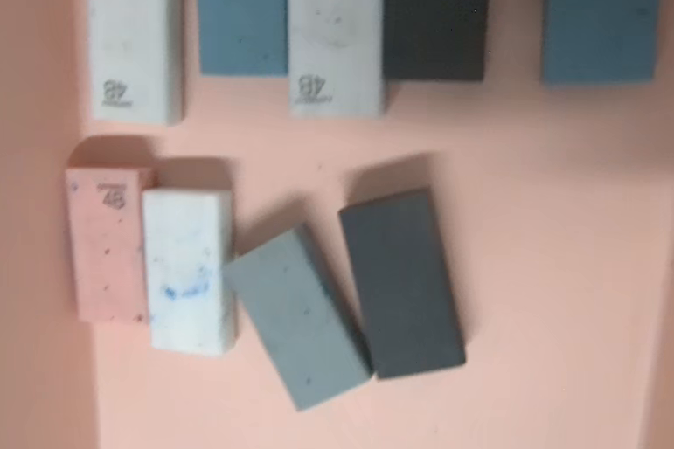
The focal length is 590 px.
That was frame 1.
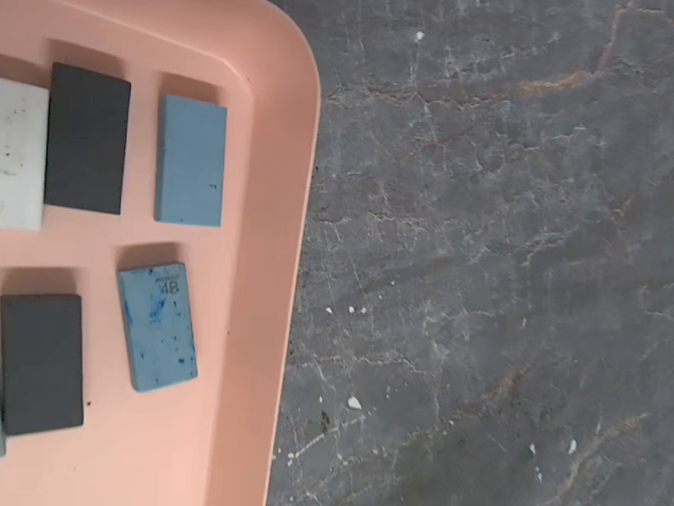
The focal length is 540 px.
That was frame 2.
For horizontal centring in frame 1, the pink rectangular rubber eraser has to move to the right.
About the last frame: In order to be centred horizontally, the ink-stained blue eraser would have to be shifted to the right.
